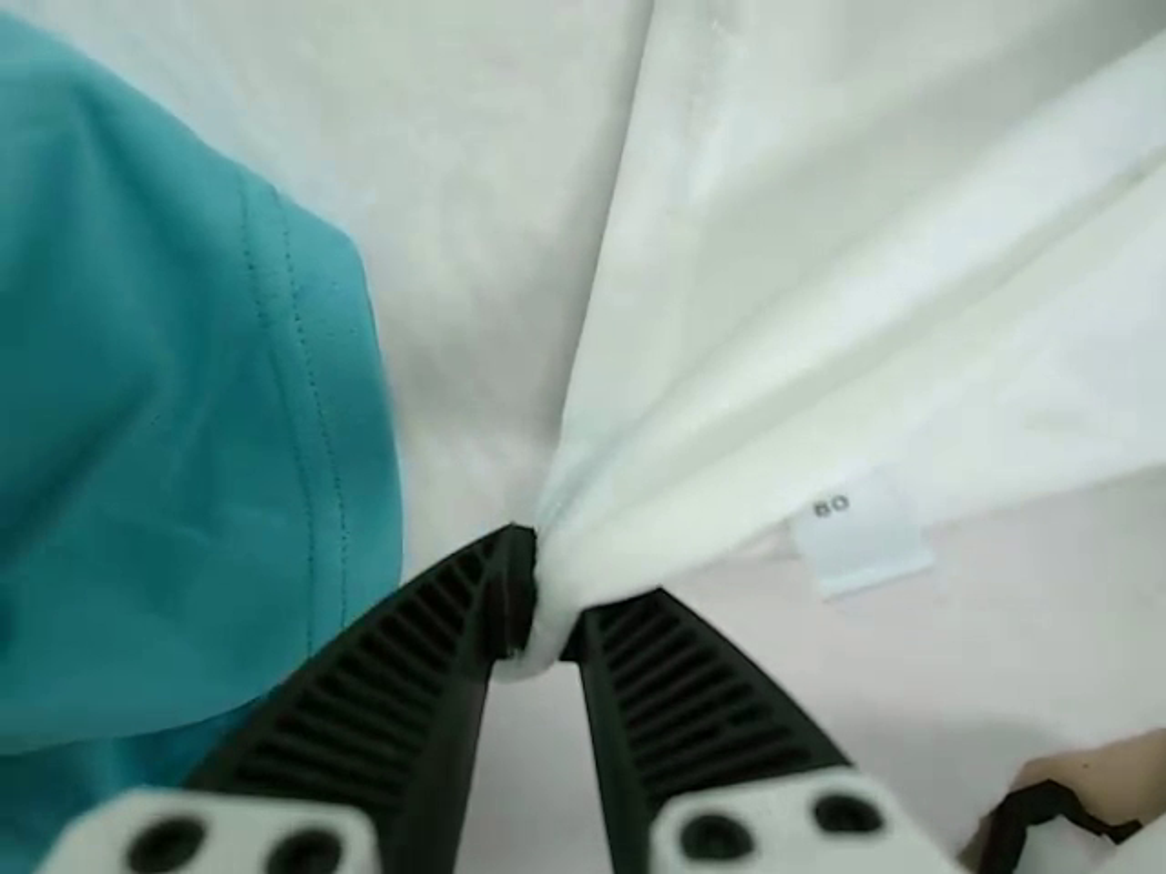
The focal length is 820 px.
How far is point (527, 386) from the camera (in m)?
0.173
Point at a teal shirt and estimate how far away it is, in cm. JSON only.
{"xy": [164, 419], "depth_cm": 16.8}
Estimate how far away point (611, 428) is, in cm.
16.4
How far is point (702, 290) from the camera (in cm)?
16.1
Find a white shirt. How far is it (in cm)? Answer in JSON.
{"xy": [818, 272], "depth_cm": 15.7}
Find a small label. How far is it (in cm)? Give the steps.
Location: (857, 539)
Endpoints: (807, 563), (915, 509)
Size in pixels = sqrt((915 - 807)**2 + (563 - 509)**2) = 121 px
Physical size ~ 2.6 cm
Distance = focal length * physical size / size in pixels = 820 * 2.6 / 121 = 17.6 cm
